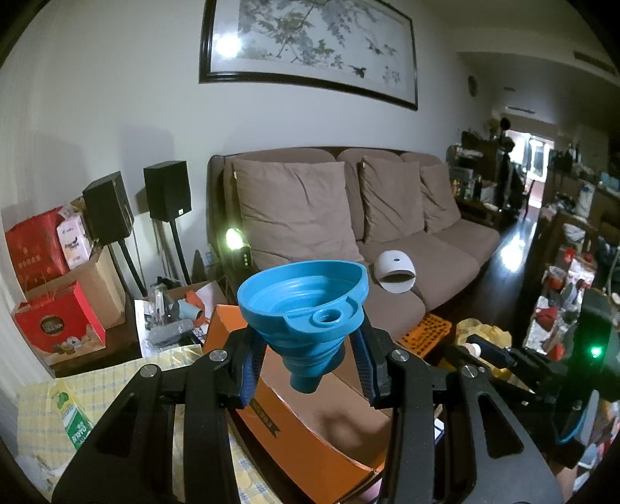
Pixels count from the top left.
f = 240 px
### Roughly how far is the spot at (390, 235) from the spot at (255, 286) in the actual scene in cm?
129.6 cm

### Find the distance between the spot at (155, 335) and the camera. (in cm)
58.9 cm

### Give the depth of the spot at (345, 403) relative to the camera. (in cm)
35.2 cm

### how much further back is the spot at (390, 235) compared to the spot at (255, 286)
(in cm)
119.2 cm

### What distance separates the spot at (129, 132) from the camera in cm?
74.8 cm

### Depth to the spot at (354, 162), please. (in cm)
124.4 cm

### Could you work out the distance between the spot at (354, 162) and the spot at (155, 335) in cm?
122.5 cm

### What's the distance from my viewpoint to the spot at (128, 274) in cm?
90.0 cm

